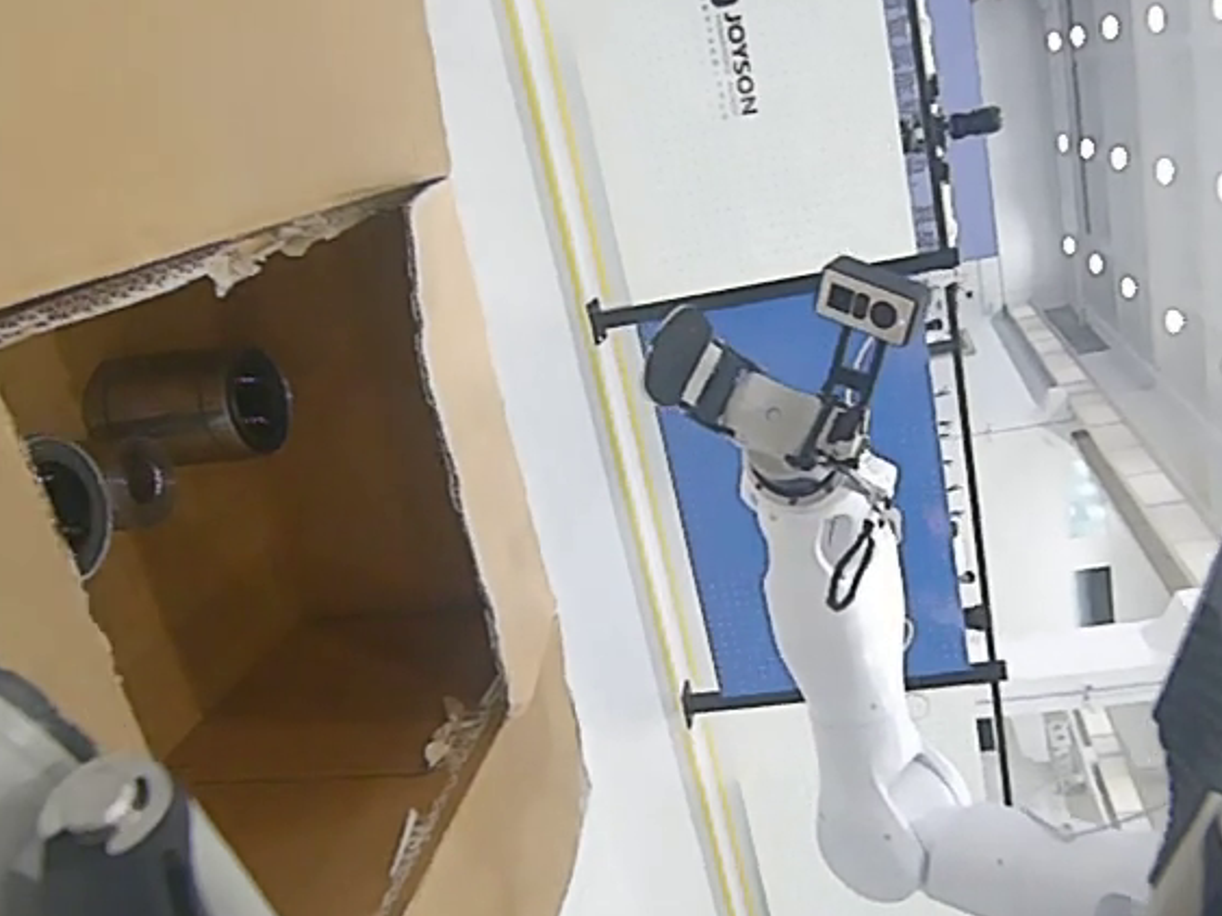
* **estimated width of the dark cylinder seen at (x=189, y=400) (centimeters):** 4.7
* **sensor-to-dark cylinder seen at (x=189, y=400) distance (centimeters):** 43.1
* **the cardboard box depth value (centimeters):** 25.7
